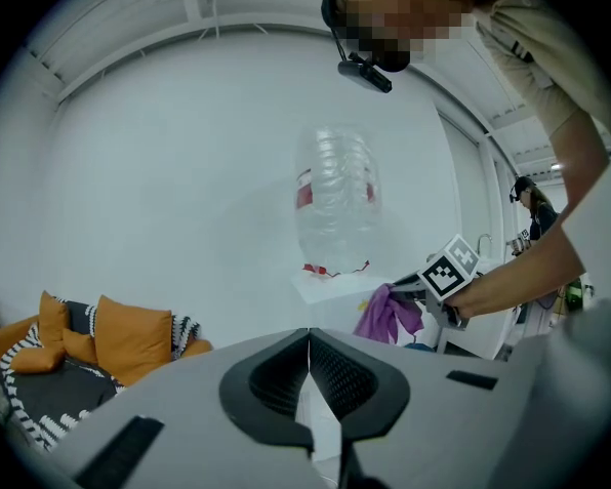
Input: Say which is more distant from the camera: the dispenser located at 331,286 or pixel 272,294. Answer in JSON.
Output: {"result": "pixel 272,294"}
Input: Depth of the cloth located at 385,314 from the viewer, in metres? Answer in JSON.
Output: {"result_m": 0.333}
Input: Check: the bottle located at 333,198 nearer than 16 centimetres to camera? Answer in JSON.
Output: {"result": false}
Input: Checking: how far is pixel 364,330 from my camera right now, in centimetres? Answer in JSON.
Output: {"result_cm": 32.2}
